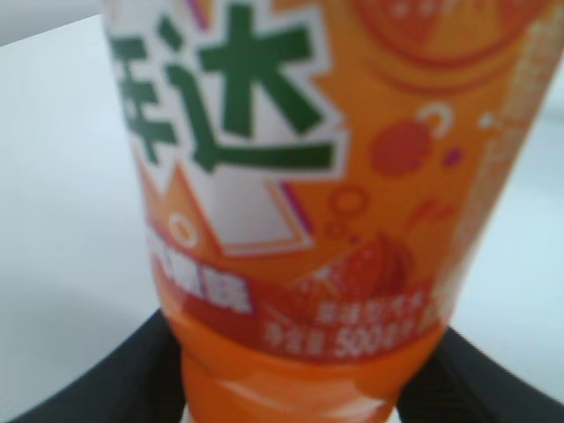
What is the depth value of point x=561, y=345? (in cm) 17.9 cm
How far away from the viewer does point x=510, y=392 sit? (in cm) 7.3 cm
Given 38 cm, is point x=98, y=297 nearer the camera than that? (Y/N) Y
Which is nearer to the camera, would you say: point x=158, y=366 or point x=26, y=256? point x=158, y=366
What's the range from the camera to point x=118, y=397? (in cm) 7.3 cm
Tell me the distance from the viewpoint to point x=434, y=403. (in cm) 8.7 cm
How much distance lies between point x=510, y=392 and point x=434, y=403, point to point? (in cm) 1.8 cm
